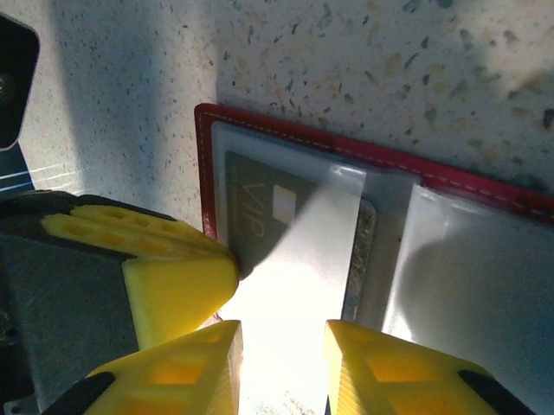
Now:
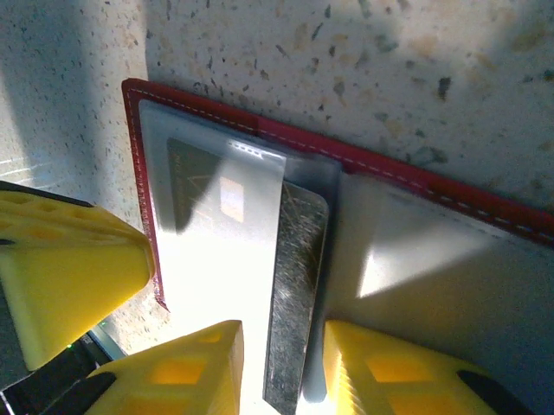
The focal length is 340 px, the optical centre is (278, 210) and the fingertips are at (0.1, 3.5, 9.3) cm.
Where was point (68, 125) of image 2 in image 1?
[128, 137]
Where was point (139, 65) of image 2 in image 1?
[212, 84]
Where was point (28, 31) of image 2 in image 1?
[98, 50]
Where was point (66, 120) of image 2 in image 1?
[126, 132]
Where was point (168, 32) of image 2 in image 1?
[247, 55]
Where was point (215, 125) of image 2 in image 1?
[289, 144]
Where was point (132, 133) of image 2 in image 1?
[201, 152]
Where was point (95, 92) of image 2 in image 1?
[161, 107]
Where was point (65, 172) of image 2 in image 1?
[119, 180]
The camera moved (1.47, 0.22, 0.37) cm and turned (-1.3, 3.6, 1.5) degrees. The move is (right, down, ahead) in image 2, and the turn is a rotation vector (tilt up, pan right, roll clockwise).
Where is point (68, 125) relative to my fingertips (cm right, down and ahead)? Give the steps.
In image 1: (128, 137)
Lens distortion: small
Corrected for the turn = (128, 137) rotated by (1.3, -3.6, -1.5) degrees = (99, 131)
Parallax in x = 99 - 68 = 31 px
Pixels from centre = 99 - 278 = -179 px
Depth = (focal length * move right - pixels from centre * move ahead) / parallax = (340 * 1.47 - (-179) * 0.37) / 31 = (499.8 - (-66.23)) / 31 = 566.03 / 31 = 18.3 cm
Right of the camera ~ -11.4 cm
Down from the camera ~ -4.7 cm
Offset = (right, down, depth) - fingertips = (-11.4, -4.7, 18.3) - (0.1, 3.5, 9.3) = (-11.5, -8.2, 9.0) cm
Would the fingertips close on that exact spot? no
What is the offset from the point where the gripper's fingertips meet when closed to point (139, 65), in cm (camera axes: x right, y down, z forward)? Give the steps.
In image 1: (212, 84)
Lens distortion: small
Corrected for the turn = (212, 84) rotated by (1.3, -3.6, -1.5) degrees = (185, 75)
Parallax in x = 185 - 139 = 46 px
Pixels from centre = 185 - 278 = -93 px
Depth = (focal length * move right - pixels from centre * move ahead) / parallax = (340 * 1.47 - (-93) * 0.37) / 46 = (499.8 - (-34.41)) / 46 = 534.21 / 46 = 11.6 cm
Right of the camera = (x - centre x) * depth / focal length = (139 - 278) * 11.6 / 340 = -4.7 cm
Down from the camera = (y - centre y) * depth / focal length = (65 - 210) * 11.6 / 340 = -4.9 cm
Offset = (right, down, depth) - fingertips = (-4.7, -4.9, 11.6) - (0.1, 3.5, 9.3) = (-4.8, -8.4, 2.3) cm
Would the fingertips close on that exact spot? no
